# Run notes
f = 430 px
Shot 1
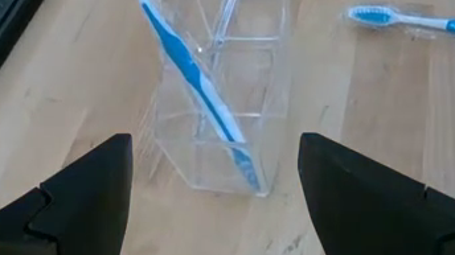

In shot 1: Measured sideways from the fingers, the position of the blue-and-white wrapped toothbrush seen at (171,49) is 1.2 centimeters to the left.
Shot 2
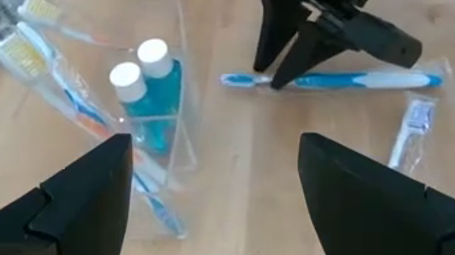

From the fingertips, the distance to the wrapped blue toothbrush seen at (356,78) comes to 29.5 centimeters.
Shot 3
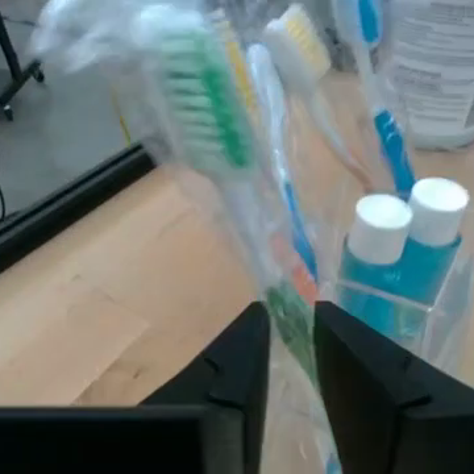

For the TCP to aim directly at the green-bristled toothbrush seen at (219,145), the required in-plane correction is 1.8 centimeters to the left and 4.1 centimeters up.
